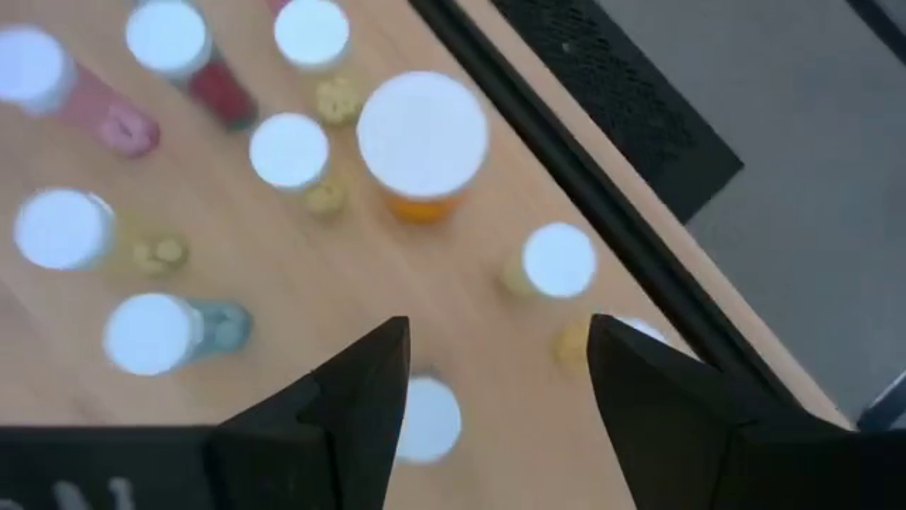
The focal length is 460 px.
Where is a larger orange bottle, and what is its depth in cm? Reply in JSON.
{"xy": [422, 135], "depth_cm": 15.8}
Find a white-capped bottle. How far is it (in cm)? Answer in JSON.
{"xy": [423, 422], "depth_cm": 15.0}
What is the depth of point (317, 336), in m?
0.210
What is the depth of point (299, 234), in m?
0.215
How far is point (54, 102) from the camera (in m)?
0.158
